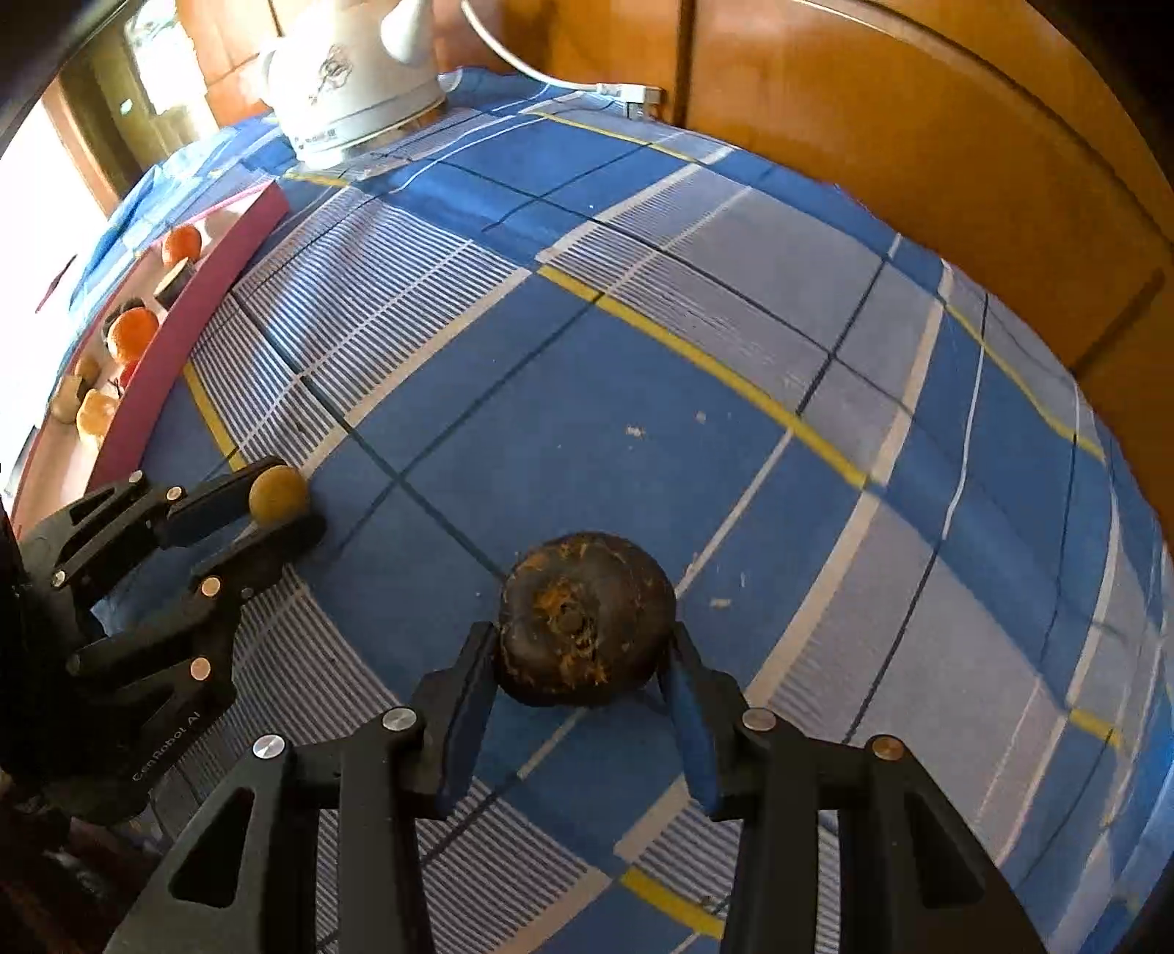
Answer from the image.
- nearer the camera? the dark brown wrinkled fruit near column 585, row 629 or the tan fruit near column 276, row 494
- the dark brown wrinkled fruit
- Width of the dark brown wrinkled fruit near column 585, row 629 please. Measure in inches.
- 1.8in
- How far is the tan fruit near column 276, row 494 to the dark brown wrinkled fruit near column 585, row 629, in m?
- 0.115m
